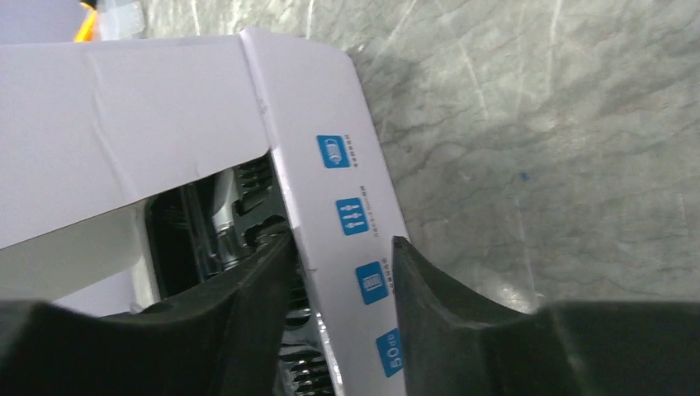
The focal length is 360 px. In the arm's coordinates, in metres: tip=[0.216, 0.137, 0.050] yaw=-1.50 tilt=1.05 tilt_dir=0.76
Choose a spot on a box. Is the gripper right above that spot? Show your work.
Box: at (134, 115)
Going straight down, the gripper lands at: (342, 241)
Offset right in the image ≈ -0.024 m
Offset up in the image ≈ 0.050 m
Image right, in the arm's axes = (cos(yaw), sin(yaw)) = (cos(-1.50), sin(-1.50)) = (0.071, -0.997)
Image up, in the arm's axes = (-sin(yaw), cos(yaw)) = (0.997, 0.071)
Move = offset right * image right + offset up * image up = -0.024 * (0.071, -0.997) + 0.050 * (0.997, 0.071) = (0.048, 0.027) m
Goal = tip + move = (0.216, 0.137) + (0.048, 0.027) = (0.264, 0.164) m
Length of the move = sqrt(0.048^2 + 0.027^2) = 0.055 m
Lined up (within 0.02 m)? 0.055 >= 0.02, so no
